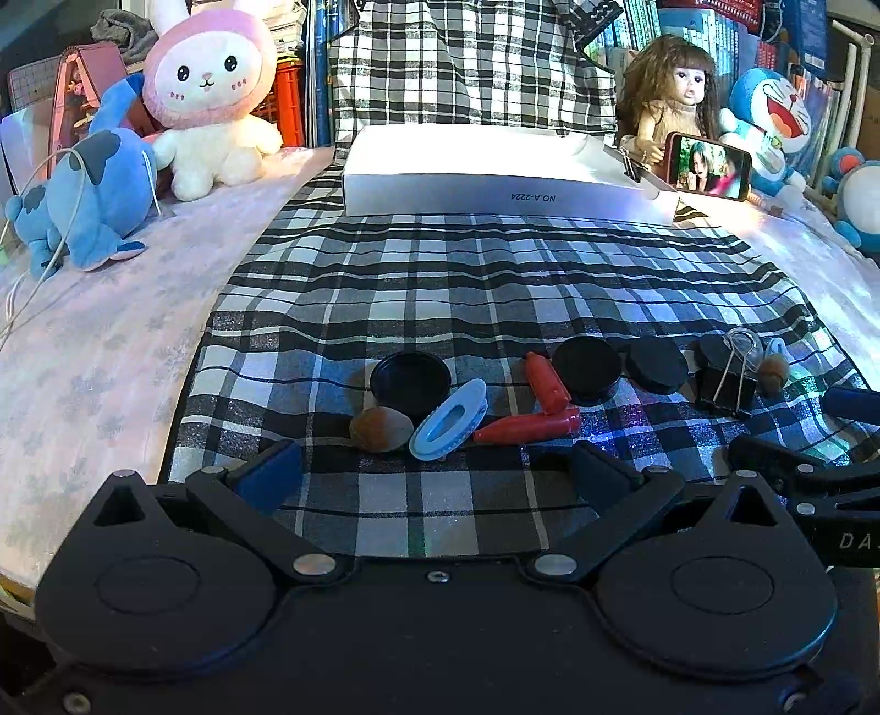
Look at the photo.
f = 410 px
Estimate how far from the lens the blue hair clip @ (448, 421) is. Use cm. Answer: 15.6 cm.
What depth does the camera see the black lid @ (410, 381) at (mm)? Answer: 172 mm.
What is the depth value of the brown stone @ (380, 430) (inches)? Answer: 5.9 in.
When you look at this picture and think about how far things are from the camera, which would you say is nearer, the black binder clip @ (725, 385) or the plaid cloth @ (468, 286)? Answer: The black binder clip.
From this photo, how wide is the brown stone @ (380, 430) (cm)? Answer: 2.3 cm.
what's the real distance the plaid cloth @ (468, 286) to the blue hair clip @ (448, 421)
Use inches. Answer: 4.2 in.
